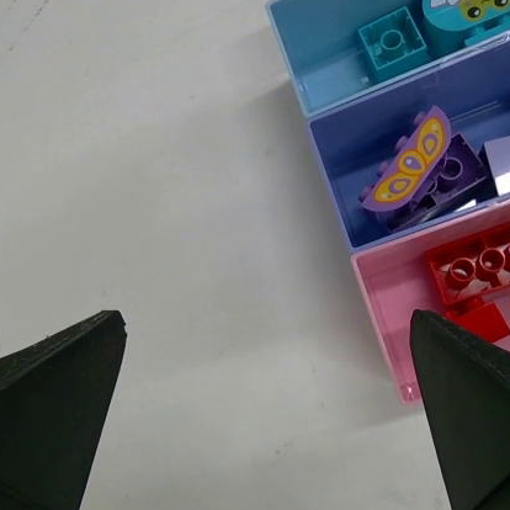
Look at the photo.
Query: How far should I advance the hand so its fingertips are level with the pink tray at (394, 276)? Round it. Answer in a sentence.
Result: The gripper's remaining advance to be level with the pink tray at (394, 276) is 10 cm.
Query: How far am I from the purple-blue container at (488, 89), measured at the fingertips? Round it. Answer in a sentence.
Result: The distance separating the purple-blue container at (488, 89) from the fingertips is 20 cm.
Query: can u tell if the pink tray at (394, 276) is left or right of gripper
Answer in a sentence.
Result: To reach the pink tray at (394, 276), the hand has to go right.
